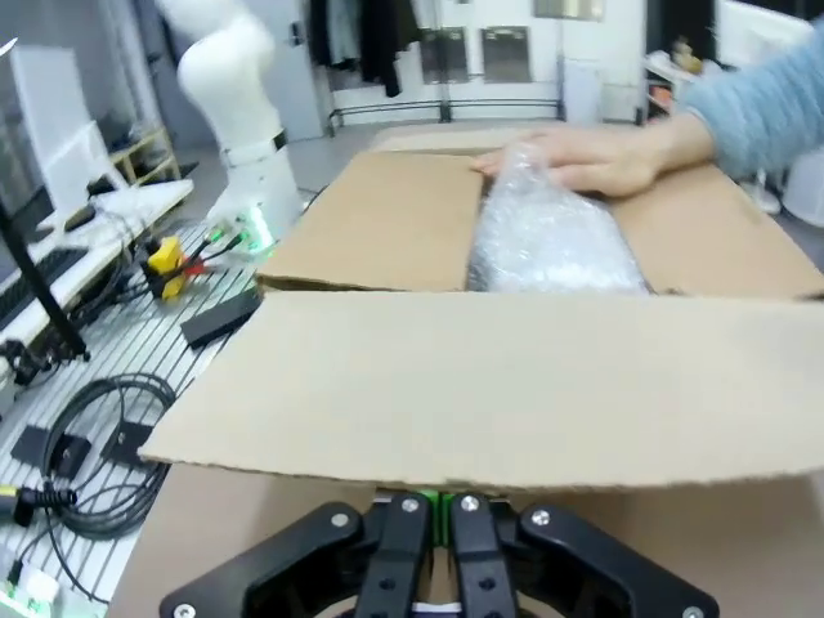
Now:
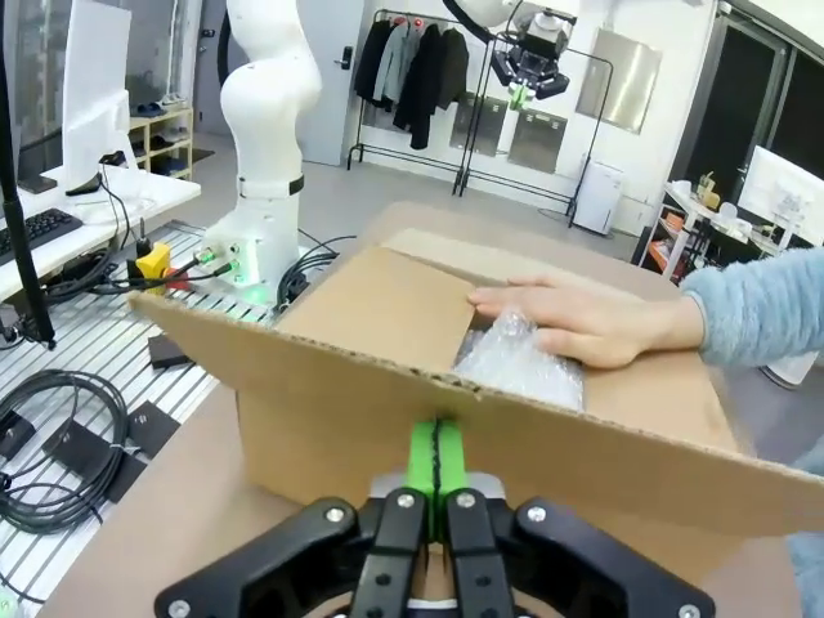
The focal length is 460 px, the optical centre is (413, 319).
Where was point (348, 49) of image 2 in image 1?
[294, 25]
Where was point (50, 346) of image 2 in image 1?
[86, 358]
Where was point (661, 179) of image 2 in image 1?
[637, 58]
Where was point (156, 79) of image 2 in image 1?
[120, 114]
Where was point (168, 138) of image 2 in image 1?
[150, 163]
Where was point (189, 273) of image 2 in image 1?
[203, 255]
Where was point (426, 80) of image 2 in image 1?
[380, 29]
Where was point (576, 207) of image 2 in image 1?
[564, 108]
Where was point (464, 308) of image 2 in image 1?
[470, 176]
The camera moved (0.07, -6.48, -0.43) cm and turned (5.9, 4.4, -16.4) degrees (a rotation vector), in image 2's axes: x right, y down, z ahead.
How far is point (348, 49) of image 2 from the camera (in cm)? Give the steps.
In image 1: (294, 25)
Lens distortion: too large to triangulate
Depth by eye ≈ 345.9 cm
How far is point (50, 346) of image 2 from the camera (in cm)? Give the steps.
In image 1: (86, 358)
Lens distortion: too large to triangulate
Depth by eye ≈ 47.3 cm
